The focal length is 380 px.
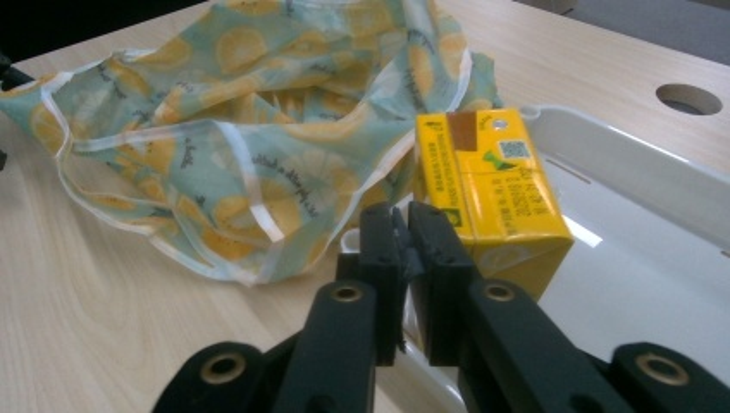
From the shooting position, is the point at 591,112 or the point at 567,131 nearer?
the point at 567,131

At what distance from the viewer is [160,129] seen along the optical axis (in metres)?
0.21

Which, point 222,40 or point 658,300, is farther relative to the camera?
point 222,40

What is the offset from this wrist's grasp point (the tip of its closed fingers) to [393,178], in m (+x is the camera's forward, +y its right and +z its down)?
(0.117, 0.009, -0.024)

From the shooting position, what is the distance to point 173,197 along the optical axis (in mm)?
254

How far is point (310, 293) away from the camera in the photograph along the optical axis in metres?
0.22

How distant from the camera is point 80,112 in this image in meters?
0.28

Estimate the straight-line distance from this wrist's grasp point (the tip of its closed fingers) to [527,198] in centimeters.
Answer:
4.4

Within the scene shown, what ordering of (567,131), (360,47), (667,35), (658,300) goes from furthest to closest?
(667,35) → (360,47) → (567,131) → (658,300)

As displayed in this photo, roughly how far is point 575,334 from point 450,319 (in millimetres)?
164

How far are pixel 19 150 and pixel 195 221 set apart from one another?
22.3 cm

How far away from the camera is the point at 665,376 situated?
0.178 feet

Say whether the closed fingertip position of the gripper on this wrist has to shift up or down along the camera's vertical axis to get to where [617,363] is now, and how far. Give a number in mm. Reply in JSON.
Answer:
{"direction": "down", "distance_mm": 18}

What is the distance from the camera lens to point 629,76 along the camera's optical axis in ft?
1.18

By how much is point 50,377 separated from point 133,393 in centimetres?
5.0

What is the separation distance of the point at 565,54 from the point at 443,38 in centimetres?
21.6

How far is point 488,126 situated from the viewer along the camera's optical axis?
0.458 feet

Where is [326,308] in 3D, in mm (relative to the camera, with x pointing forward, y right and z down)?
(66, -7, 18)

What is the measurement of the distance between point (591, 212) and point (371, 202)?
0.15 metres

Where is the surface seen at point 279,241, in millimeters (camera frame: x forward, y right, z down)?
(192, -43, 18)

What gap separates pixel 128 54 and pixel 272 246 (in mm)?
253

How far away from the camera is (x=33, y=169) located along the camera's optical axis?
1.021 ft

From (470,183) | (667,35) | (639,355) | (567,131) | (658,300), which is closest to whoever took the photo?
(639,355)

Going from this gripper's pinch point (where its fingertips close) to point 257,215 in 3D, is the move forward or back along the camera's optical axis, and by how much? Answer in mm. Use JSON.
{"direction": "forward", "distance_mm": 85}

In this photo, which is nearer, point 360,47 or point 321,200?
point 321,200

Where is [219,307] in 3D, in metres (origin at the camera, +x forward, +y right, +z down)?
(0.220, -0.086, 0.060)

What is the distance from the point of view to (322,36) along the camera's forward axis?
0.31 metres
